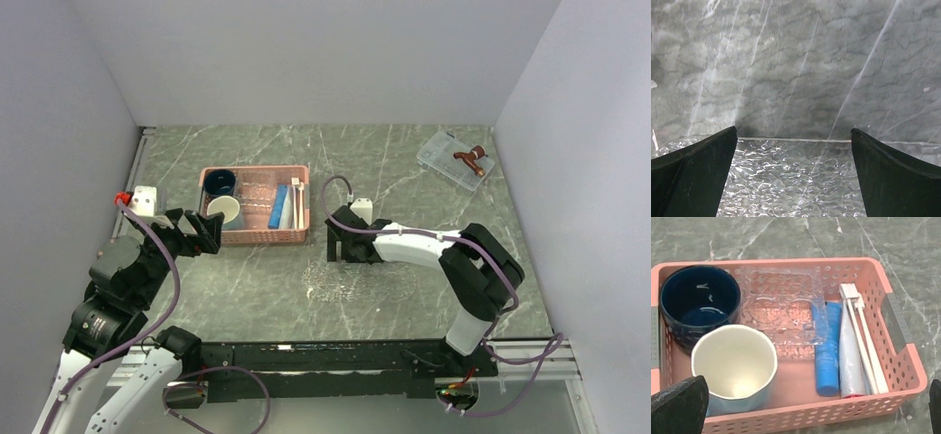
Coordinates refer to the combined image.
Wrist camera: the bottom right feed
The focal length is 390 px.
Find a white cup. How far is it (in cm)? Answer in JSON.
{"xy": [733, 367], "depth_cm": 40.1}
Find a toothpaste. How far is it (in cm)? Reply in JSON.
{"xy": [826, 347], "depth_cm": 51.0}
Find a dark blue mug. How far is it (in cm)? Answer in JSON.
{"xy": [699, 296], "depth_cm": 48.1}
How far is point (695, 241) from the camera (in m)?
0.602
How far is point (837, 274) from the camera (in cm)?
54.4
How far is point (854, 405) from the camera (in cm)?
43.8
